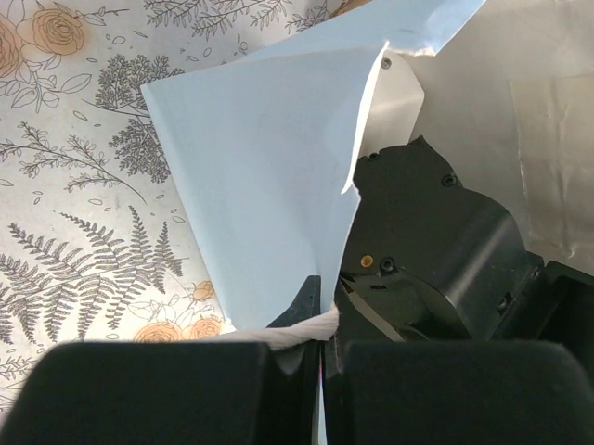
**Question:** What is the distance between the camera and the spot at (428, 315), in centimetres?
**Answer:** 13.8

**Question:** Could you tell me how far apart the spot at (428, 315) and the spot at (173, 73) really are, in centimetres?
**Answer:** 25.6

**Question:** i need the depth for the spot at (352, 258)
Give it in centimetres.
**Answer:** 13.2

